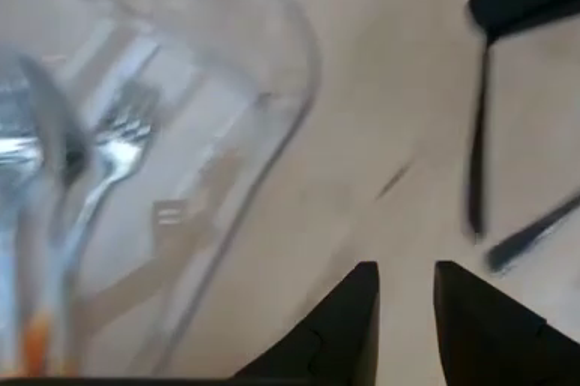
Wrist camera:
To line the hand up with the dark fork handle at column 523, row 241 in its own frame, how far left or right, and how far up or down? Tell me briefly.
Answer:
Shift 0.09 m right and 0.08 m down.
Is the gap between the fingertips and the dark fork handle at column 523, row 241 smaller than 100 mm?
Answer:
No.
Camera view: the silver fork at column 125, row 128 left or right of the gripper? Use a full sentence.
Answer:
From the hand's current position, the silver fork at column 125, row 128 is to the left.
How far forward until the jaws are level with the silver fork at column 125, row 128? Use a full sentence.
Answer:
The approach-axis offset between the TCP and the silver fork at column 125, row 128 is 0.14 m.
